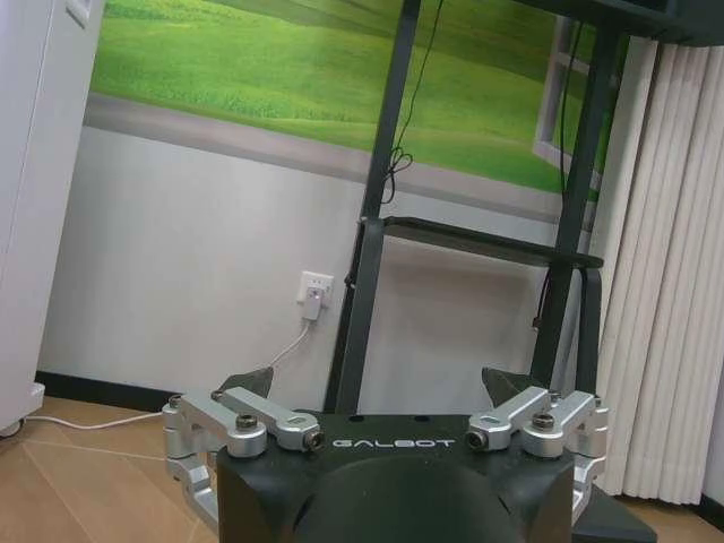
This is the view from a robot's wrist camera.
- What is the distance between the camera and pixel x=656, y=425? Tell me briefly.
- 1118 millimeters from the camera.
- Depth of pixel x=270, y=62 from the viewer? Tell me briefly.
- Roughly 1139 millimeters from the viewpoint.
- If I drew a straight line from pixel x=308, y=204 to pixel x=270, y=62, how long would it be? Tell me briefly.
- Straight line: 376 millimeters.
- Please give distance of pixel x=217, y=42 from pixel x=656, y=425. Answer in a sentence.
- They're about 1490 millimeters apart.
- Estimate how far pixel x=236, y=356 lies from pixel x=190, y=294 in the physical scene. Tell me briefly.
- Looks like 202 millimeters.
- Estimate the distance from the camera to pixel x=190, y=294. Answer in a sentence.
- Pixel x=190, y=294 sits about 1146 millimeters away.
- Please tell me the depth of pixel x=236, y=356 as seen from the camera. Tell me briefly.
- 1164 millimeters or so.
- Find the distance between pixel x=308, y=204 and the camera. Tell me briefly.
- Close to 1164 millimeters.
